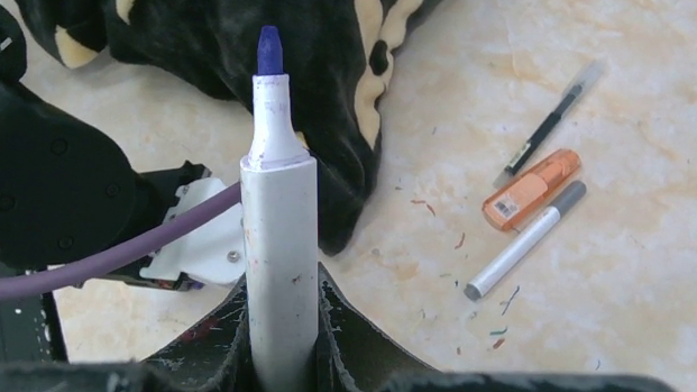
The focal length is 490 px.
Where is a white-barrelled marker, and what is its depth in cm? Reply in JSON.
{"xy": [278, 204], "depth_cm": 7.7}
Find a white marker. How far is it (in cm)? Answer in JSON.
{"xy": [523, 242], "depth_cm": 35.3}
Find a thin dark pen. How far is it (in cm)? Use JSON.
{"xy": [541, 133], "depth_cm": 38.7}
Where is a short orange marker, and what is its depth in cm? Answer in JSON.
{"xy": [531, 190], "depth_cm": 36.3}
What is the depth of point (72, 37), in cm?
47.6
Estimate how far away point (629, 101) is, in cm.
38.9
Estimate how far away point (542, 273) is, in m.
0.349
